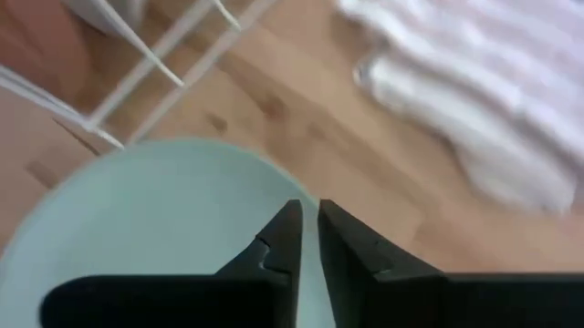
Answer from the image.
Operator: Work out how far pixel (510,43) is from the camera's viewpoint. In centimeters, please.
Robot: 23.2 centimeters
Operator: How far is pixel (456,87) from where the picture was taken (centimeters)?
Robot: 23.0 centimeters
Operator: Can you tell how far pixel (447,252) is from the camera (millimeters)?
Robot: 236 millimeters
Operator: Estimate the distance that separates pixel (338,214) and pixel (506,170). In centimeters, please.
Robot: 19.7 centimeters
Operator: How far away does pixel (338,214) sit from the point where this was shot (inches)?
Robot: 3.6 inches
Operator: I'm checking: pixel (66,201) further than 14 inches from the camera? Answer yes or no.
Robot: no
